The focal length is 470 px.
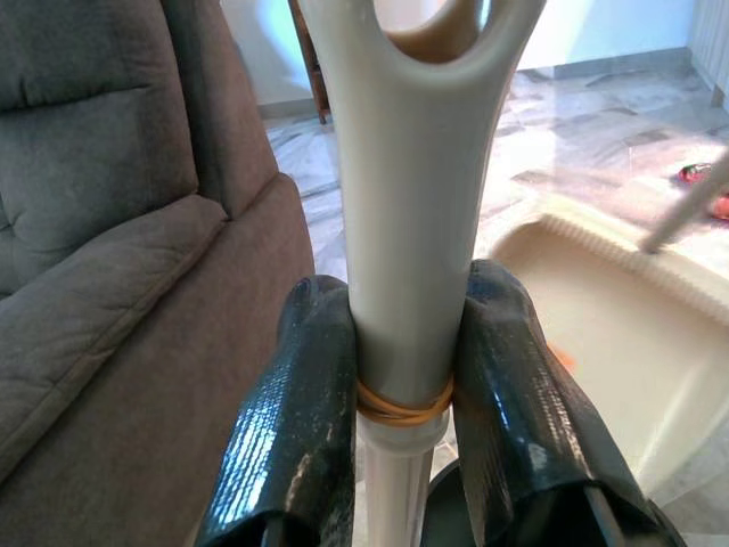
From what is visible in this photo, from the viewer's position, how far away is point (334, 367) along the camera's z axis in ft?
0.228

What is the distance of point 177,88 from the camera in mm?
789

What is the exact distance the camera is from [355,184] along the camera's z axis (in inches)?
2.69

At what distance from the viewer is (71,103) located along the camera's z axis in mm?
764

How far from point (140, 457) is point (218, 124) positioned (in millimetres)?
567

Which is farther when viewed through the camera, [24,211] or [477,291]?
[24,211]

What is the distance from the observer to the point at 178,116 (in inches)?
31.17

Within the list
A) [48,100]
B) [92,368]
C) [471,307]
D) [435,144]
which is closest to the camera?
[435,144]

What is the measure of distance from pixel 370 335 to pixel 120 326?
637 mm

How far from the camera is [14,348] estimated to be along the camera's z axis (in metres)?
0.547

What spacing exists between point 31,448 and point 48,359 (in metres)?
0.098

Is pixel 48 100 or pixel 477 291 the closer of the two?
pixel 477 291

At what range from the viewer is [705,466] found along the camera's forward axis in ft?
2.630

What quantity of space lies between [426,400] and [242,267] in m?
0.816

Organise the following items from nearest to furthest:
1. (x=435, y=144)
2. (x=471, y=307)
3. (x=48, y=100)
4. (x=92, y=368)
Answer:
(x=435, y=144), (x=471, y=307), (x=92, y=368), (x=48, y=100)

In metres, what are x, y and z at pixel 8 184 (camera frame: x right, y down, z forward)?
(-0.655, -0.157, 0.837)

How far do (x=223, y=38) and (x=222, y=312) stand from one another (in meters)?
0.504

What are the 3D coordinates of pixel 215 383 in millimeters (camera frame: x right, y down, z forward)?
(-270, 196, 808)

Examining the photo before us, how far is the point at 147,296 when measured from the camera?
2.203 feet

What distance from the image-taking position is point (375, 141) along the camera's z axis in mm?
62

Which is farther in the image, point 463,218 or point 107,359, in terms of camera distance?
point 107,359

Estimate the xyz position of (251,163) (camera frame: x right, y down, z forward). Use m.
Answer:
(-0.236, -0.212, 0.916)

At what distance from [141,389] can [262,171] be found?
0.489 meters
